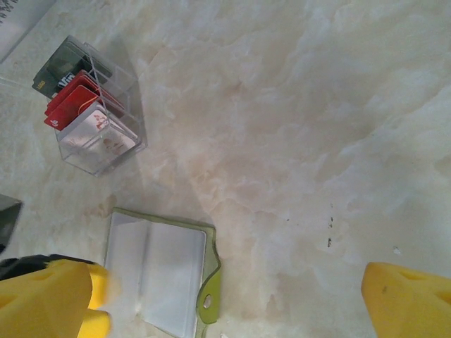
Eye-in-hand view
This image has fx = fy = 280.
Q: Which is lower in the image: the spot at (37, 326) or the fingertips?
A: The spot at (37, 326).
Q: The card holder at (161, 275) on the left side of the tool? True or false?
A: True.
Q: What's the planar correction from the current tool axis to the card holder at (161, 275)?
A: Left 6.2 cm and down 13.3 cm.
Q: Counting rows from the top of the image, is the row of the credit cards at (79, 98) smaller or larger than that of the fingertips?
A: Smaller.
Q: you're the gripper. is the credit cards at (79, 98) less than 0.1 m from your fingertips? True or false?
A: False.
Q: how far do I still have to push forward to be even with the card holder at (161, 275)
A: 12.8 cm.
